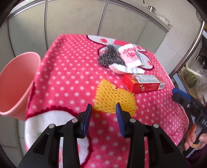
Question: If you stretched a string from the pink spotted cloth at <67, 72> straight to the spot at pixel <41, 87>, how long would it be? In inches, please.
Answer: 2.6

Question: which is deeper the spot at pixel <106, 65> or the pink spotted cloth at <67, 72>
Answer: spot at pixel <106, 65>

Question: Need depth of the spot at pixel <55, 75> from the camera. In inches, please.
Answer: 5.8

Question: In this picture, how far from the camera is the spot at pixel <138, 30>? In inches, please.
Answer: 20.5

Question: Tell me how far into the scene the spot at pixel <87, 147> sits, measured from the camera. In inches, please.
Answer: 3.5

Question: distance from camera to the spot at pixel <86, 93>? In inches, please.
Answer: 5.6

